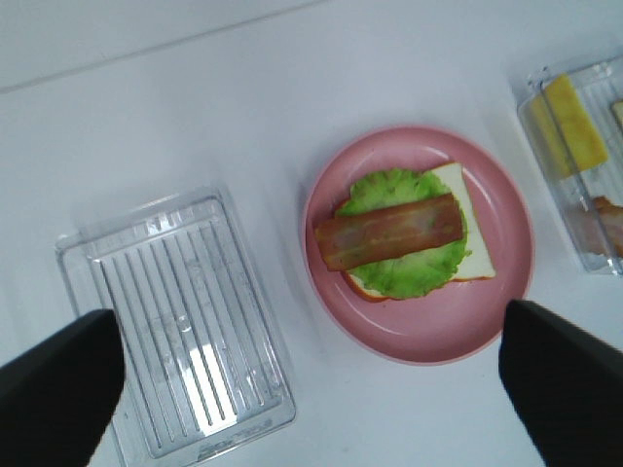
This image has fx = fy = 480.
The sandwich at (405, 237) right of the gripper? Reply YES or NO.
YES
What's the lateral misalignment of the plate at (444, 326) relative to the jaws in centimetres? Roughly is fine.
13 to the right
